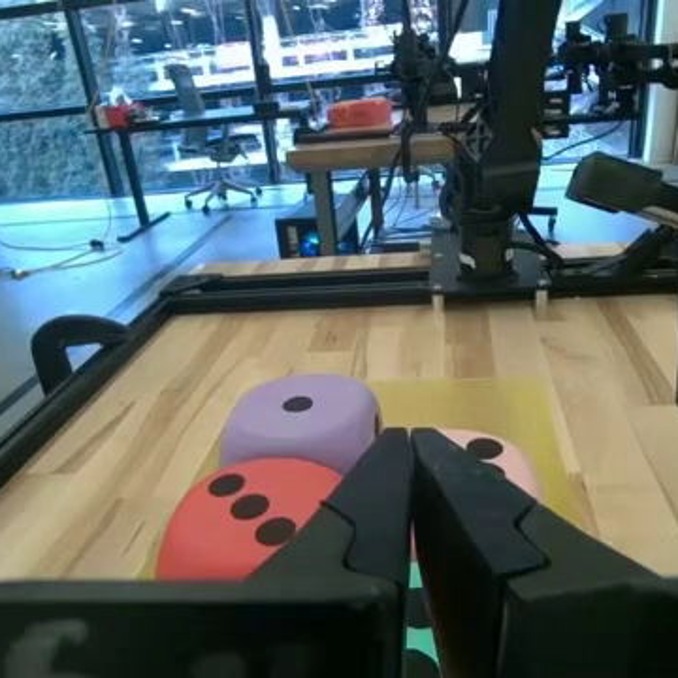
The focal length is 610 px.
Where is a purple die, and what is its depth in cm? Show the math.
Position in the image: (304, 417)
Edges: (230, 416), (376, 426)
Apparent size = sqrt((376 - 230)^2 + (426 - 416)^2) = 146 px
Physical size: about 8.0 cm
Depth = focal length * physical size / apparent size = 610 * 8.0 / 146 = 33.4 cm
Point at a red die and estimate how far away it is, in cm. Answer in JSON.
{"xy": [240, 515], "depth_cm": 26.0}
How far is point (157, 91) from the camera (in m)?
4.24
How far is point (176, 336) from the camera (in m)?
0.65
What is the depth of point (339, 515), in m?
0.07
